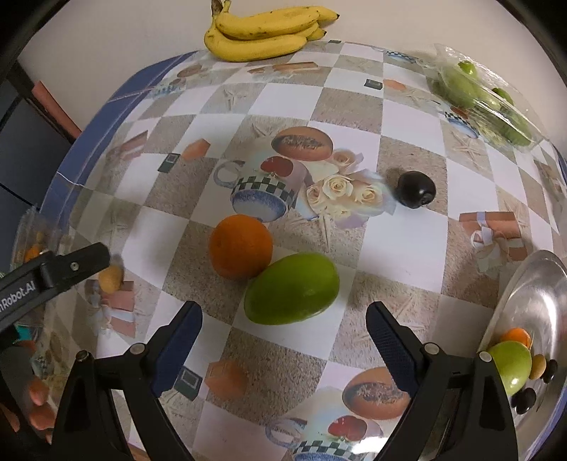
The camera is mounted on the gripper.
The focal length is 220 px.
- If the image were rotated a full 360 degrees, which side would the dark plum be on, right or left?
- Right.
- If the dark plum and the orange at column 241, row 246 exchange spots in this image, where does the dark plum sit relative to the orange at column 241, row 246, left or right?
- Left.
